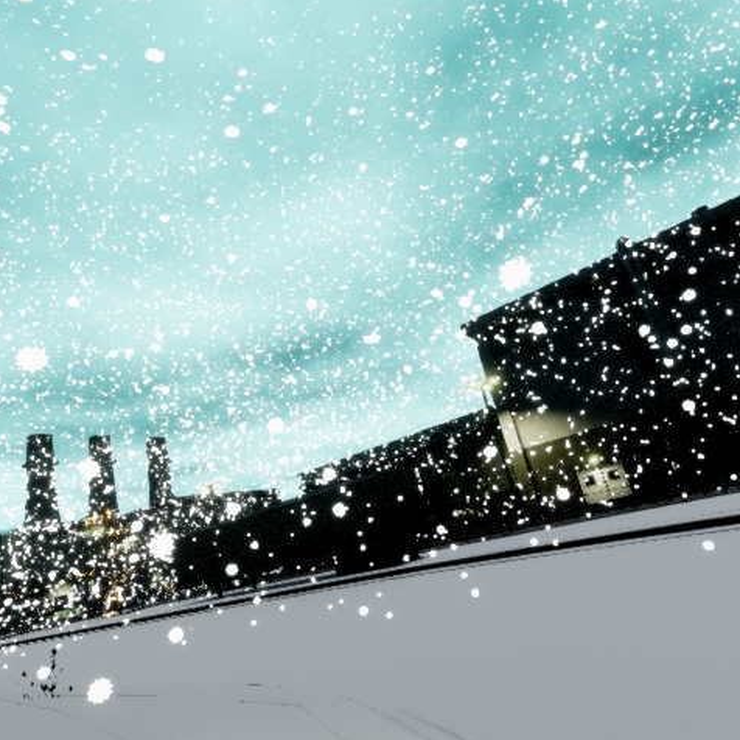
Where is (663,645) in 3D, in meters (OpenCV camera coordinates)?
(2.63, 2.49, 4.38)

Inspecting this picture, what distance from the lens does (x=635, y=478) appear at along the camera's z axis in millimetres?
32302

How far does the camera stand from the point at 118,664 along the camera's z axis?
38.1 ft

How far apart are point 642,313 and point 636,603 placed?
105 feet

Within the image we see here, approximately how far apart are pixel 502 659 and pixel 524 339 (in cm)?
3494

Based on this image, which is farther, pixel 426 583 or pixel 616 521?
pixel 616 521

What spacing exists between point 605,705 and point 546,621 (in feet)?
9.68

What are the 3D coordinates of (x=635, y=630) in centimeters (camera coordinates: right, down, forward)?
(271, 268, 501)

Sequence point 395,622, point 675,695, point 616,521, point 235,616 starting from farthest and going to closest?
point 235,616 > point 616,521 > point 395,622 > point 675,695

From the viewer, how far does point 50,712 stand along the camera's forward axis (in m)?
6.40

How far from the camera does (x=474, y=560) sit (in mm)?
15365

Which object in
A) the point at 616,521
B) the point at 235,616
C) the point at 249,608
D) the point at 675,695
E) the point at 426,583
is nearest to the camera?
the point at 675,695

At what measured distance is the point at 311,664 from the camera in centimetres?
686

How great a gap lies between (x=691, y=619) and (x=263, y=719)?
424 cm

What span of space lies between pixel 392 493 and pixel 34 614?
254ft

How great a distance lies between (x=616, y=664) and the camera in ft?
13.7

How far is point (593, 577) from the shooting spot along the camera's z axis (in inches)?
335

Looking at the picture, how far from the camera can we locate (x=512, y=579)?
34.7 feet

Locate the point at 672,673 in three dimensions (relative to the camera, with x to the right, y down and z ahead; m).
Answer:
(2.30, 2.32, 3.71)

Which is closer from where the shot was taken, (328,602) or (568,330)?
(328,602)

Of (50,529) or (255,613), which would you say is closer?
(50,529)

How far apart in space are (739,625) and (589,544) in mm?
9086

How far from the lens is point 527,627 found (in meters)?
6.14
